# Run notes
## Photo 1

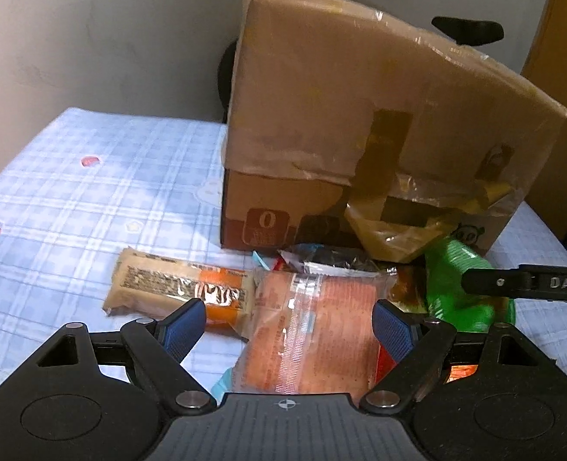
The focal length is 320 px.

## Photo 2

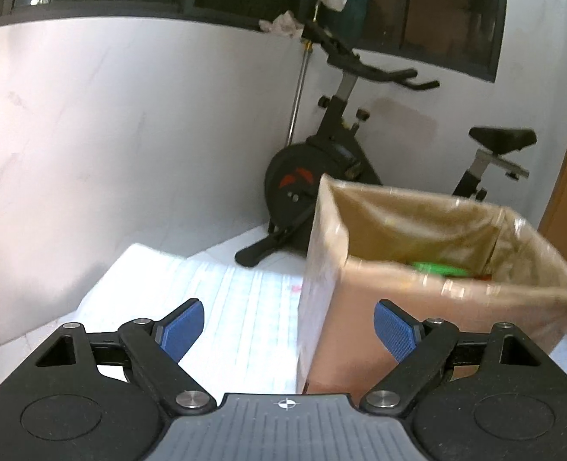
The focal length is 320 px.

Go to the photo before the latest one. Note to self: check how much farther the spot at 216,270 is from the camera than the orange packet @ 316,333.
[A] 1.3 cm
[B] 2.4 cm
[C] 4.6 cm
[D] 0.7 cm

[C] 4.6 cm

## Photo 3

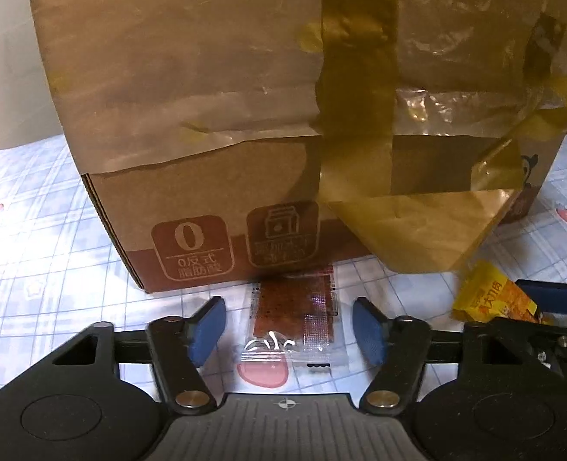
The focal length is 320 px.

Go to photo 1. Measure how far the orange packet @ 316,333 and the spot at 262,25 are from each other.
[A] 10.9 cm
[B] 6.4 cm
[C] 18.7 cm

[C] 18.7 cm

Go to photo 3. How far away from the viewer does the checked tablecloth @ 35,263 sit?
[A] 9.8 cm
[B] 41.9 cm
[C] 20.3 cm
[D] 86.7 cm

[C] 20.3 cm

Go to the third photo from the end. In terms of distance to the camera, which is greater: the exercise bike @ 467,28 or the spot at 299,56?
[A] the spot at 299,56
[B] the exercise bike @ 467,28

[B] the exercise bike @ 467,28

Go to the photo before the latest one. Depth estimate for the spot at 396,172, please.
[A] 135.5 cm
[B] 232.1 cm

[A] 135.5 cm

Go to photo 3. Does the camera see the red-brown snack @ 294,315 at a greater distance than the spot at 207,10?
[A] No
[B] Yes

[B] Yes

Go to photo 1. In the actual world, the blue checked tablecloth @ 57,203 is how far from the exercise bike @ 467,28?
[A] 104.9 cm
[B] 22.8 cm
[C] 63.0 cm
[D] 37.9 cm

[A] 104.9 cm

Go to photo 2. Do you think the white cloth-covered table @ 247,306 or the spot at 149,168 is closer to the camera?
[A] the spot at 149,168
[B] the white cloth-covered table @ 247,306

[B] the white cloth-covered table @ 247,306

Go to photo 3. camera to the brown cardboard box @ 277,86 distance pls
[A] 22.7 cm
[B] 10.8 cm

[B] 10.8 cm

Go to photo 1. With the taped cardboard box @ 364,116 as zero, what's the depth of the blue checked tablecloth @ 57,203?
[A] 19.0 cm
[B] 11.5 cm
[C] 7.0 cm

[C] 7.0 cm

